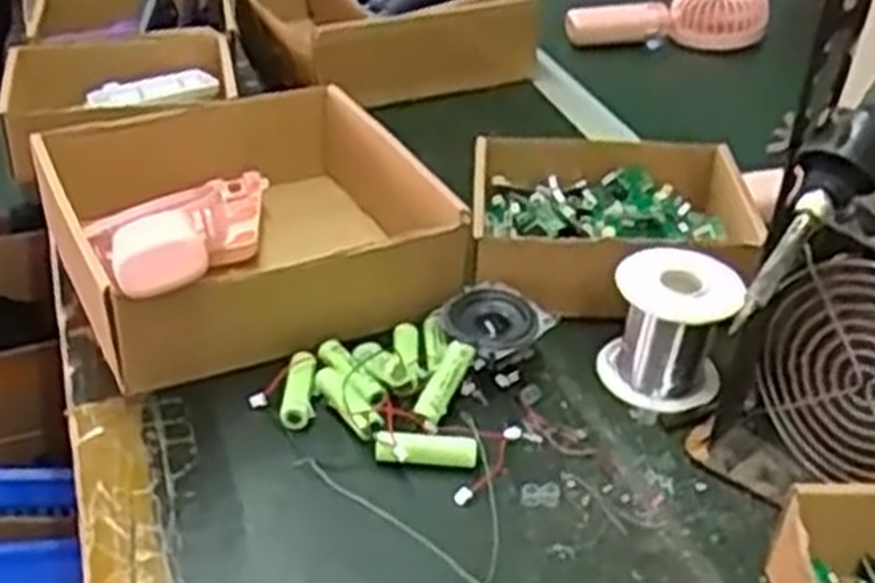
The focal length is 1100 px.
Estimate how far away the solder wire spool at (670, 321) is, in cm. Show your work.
Edges: (690, 249), (644, 410)
Actual span: about 9.0 cm
Span in pixels = sqrt((690 - 644)^2 + (410 - 249)^2) = 167 px
Depth = focal length * actual span / span in pixels = 1100 * 9.0 / 167 = 59.3 cm
